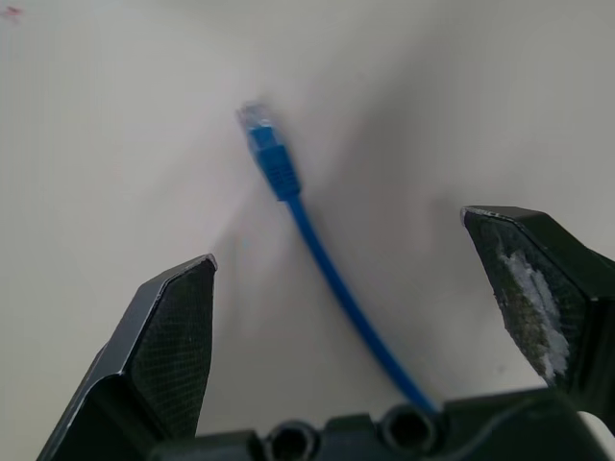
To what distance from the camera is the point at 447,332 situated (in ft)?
0.35

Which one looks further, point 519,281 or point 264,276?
point 264,276

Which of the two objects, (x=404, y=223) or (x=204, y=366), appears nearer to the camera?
(x=204, y=366)

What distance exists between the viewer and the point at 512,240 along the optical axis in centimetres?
7.7

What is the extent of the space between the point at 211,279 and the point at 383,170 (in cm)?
6.6

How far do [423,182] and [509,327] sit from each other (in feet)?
0.18

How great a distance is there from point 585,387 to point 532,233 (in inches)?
1.08

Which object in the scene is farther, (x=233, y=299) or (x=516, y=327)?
(x=233, y=299)

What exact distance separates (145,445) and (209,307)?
38mm

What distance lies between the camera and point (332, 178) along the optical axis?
12.7 cm

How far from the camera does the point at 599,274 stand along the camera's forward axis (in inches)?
2.40

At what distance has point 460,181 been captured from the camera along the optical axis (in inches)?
4.81

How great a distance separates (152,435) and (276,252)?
6.8 centimetres

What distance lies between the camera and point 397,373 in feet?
0.35

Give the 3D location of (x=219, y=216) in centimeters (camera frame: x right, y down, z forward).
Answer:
(-2.8, -0.5, 12.8)

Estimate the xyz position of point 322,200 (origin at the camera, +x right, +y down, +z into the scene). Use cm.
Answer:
(0.7, -1.0, 12.5)

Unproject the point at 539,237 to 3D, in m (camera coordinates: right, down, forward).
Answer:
(0.045, 0.001, 0.071)

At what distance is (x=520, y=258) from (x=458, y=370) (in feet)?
0.14

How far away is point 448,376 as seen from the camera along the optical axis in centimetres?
10.4

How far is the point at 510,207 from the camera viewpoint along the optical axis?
3.45 inches

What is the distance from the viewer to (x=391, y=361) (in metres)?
0.11
